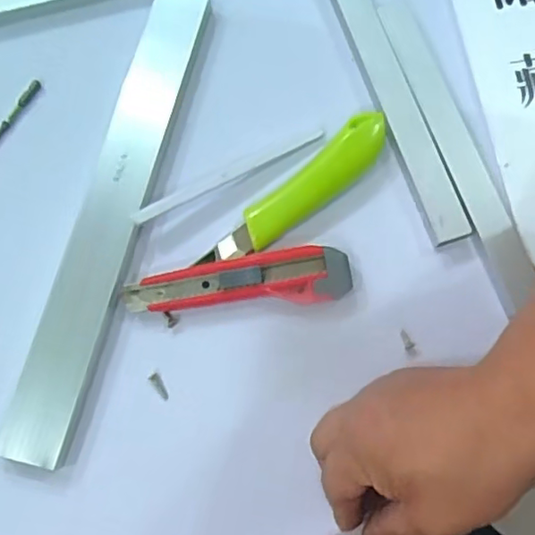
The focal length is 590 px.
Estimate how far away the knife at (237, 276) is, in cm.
39.9
